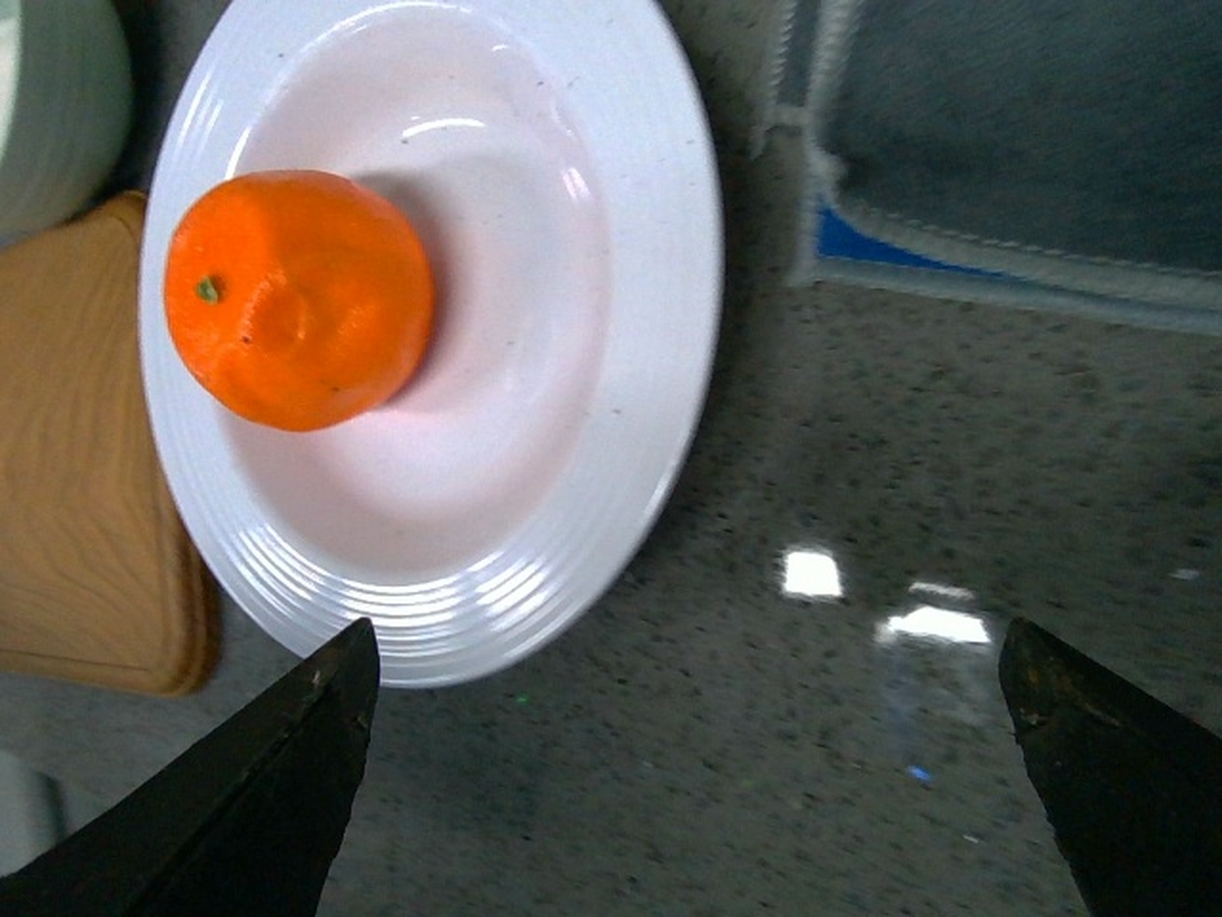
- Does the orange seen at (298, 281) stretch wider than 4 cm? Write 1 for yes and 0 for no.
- 1
